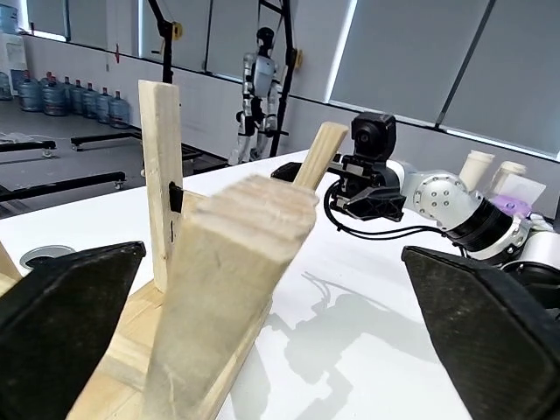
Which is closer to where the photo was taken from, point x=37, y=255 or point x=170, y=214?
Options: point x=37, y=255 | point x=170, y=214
point x=170, y=214
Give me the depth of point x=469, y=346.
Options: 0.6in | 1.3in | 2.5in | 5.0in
2.5in
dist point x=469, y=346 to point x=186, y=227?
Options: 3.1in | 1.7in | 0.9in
3.1in
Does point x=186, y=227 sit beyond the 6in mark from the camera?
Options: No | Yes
No
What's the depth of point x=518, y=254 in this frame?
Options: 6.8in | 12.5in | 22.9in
12.5in
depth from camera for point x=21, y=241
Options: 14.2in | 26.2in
14.2in
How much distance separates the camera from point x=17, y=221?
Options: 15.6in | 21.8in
15.6in
